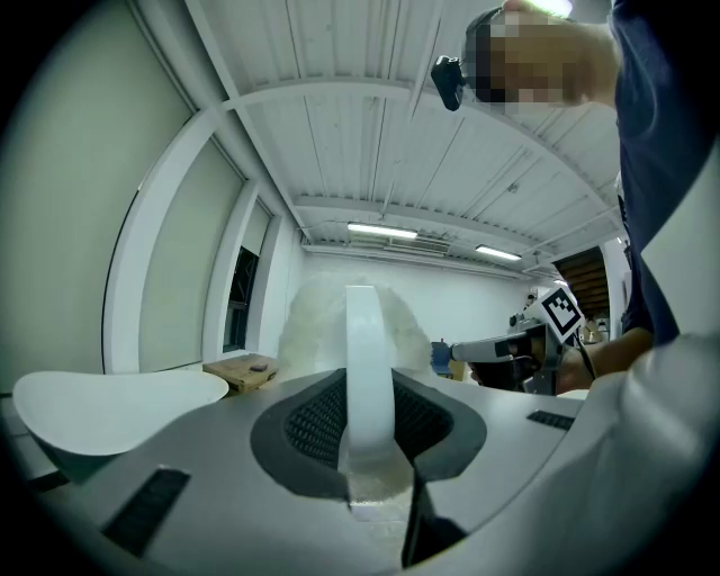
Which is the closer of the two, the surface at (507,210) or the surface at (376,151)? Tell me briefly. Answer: Going with the surface at (376,151).
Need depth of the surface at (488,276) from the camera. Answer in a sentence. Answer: The depth is 3.93 m.
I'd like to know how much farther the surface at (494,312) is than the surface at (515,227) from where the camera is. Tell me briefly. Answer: Close to 1.41 m.
